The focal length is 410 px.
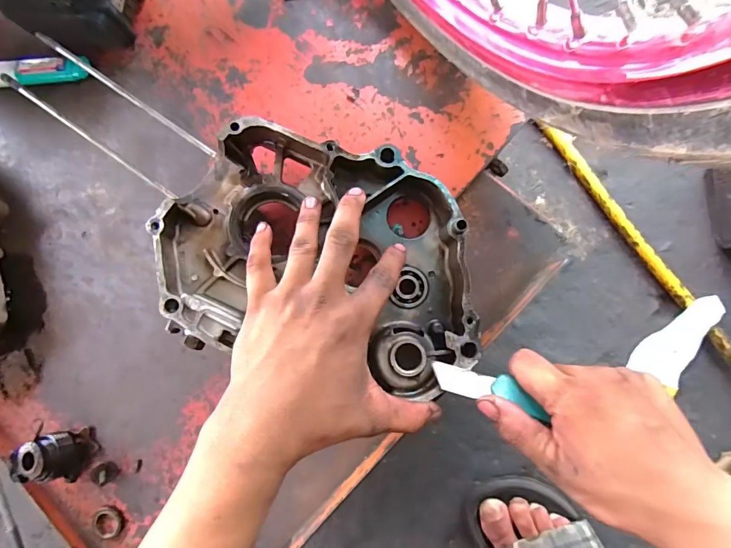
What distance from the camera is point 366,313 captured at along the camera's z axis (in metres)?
0.262

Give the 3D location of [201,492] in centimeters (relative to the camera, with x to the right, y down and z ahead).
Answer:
(-8.9, 11.7, 21.4)

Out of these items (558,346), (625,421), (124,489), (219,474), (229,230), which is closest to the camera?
(219,474)

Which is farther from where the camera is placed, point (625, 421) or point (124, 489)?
point (124, 489)

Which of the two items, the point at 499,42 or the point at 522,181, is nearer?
the point at 499,42

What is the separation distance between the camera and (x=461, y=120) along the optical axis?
0.354 meters

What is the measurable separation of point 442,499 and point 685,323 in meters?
0.331

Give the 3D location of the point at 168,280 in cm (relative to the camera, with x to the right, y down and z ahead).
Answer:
(-14.5, 0.5, 28.7)

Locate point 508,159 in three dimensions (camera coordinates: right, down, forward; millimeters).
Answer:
(171, -140, 508)

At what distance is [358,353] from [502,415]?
0.103 meters

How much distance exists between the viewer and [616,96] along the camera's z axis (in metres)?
0.200

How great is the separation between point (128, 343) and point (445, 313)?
0.926 feet

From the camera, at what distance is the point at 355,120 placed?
0.359 metres

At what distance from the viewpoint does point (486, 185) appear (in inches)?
13.82

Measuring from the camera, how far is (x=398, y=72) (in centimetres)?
35.9

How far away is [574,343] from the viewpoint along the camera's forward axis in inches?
19.09

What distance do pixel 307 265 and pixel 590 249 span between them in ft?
1.222

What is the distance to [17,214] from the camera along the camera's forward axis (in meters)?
0.375

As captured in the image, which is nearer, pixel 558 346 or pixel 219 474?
pixel 219 474

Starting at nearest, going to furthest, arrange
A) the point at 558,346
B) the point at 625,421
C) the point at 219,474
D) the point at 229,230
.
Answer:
the point at 219,474, the point at 625,421, the point at 229,230, the point at 558,346

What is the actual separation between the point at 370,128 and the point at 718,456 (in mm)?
503

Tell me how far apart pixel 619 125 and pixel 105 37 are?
1.375ft

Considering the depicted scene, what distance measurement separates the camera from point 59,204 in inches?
14.67
